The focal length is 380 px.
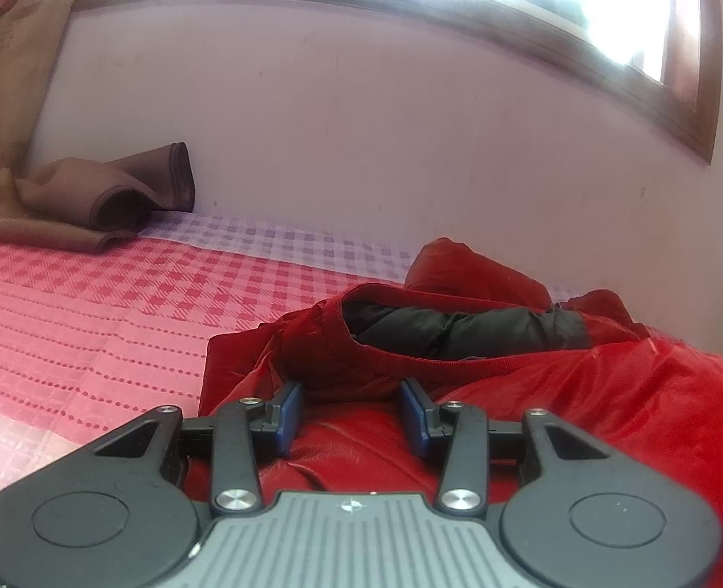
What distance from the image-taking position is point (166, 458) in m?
0.071

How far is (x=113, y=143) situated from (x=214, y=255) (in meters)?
0.263

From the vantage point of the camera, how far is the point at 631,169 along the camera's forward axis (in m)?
0.429

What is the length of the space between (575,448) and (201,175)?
512 mm

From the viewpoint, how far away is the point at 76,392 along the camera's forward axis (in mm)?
169

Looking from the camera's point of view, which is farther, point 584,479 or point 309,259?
point 309,259

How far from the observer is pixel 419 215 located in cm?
48.4

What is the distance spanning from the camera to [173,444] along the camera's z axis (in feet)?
0.255

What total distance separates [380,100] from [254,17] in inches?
7.80

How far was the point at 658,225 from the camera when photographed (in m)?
0.453

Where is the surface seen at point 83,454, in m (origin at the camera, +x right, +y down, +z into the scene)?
(-0.062, 0.035, 0.063)

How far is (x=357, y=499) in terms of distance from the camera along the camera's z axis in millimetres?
62

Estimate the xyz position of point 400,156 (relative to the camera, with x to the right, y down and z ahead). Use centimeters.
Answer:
(4.9, -17.1, 45.3)

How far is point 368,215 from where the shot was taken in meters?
0.486

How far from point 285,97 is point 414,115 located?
16.1 centimetres

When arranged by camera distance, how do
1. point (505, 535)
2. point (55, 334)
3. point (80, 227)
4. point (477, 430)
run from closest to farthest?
1. point (505, 535)
2. point (477, 430)
3. point (55, 334)
4. point (80, 227)

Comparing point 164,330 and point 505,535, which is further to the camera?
point 164,330
